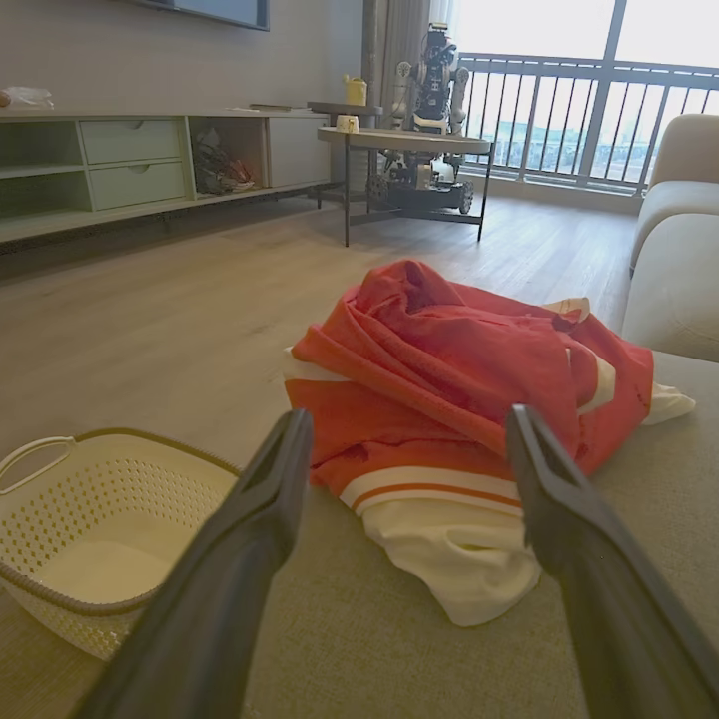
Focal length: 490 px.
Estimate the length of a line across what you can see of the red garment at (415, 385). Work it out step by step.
True span ≈ 23.7 cm
Edges: (286, 382), (650, 391)
Apparent span = √((650 - 286)² + (391 - 382)²) = 364 px
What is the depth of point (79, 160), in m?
1.599
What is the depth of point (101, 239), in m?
2.027
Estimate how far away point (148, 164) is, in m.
1.813
